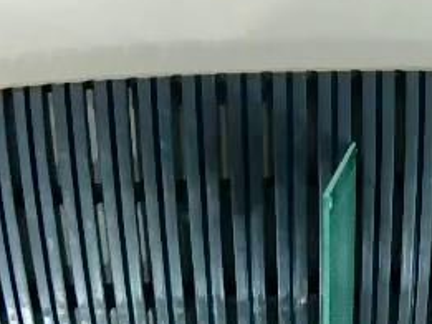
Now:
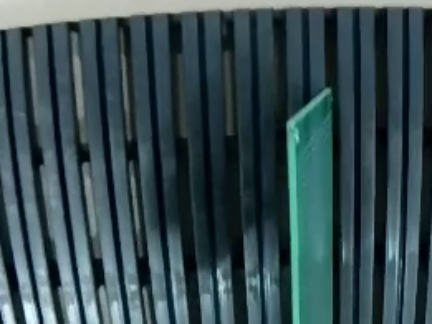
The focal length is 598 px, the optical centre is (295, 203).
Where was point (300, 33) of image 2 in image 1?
[330, 93]
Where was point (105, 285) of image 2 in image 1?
[154, 307]
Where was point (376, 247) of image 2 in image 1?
[392, 277]
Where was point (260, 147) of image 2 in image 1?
[294, 191]
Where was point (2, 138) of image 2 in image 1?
[65, 177]
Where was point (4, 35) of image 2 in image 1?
[67, 88]
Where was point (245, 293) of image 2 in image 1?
[278, 316]
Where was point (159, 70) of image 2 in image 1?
[207, 123]
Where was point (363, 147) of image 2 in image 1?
[382, 192]
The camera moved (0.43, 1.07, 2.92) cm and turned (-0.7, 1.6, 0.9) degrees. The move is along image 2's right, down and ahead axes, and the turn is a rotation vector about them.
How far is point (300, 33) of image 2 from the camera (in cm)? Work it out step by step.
Same point in image 1: (330, 93)
Lens distortion: too large to triangulate
Estimated depth: about 17.6 cm
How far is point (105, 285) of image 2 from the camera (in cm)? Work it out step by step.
Same point in image 1: (154, 307)
Lens distortion: too large to triangulate
Estimated depth: about 19.8 cm
